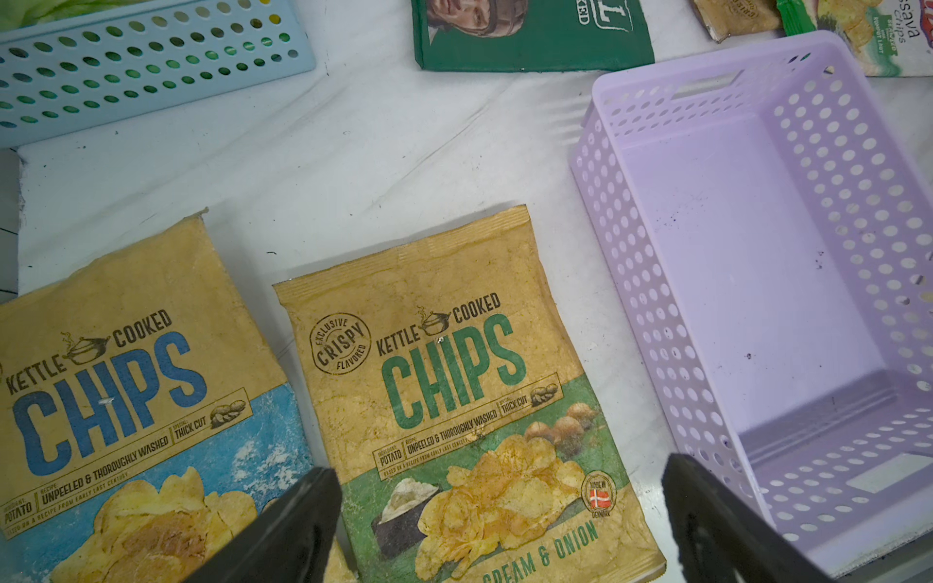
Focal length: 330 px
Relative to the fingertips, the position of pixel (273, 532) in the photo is lower.
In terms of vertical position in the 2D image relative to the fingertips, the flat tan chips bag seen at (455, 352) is further up.
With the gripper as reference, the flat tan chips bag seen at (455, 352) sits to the left.
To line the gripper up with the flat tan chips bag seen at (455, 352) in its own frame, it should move 2 centimeters left and 7 centimeters down.
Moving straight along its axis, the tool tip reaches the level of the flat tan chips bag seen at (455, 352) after 15 centimeters.
